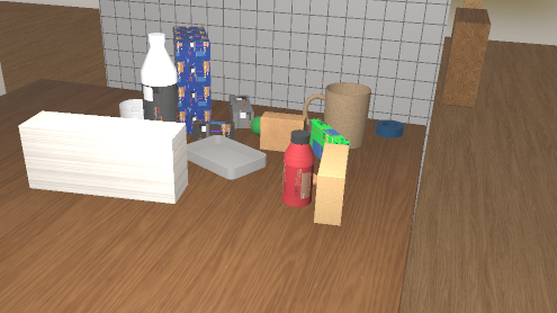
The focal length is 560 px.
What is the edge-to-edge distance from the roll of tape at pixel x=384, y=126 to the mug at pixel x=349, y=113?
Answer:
4.4 centimeters
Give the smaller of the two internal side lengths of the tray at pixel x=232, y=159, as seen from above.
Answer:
9.0 centimeters
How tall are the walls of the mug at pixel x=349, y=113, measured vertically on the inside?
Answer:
10.0 centimeters
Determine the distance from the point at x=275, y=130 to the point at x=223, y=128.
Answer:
10.5 centimeters
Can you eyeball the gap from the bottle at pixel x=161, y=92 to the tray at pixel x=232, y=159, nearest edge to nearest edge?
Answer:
3.7 centimeters
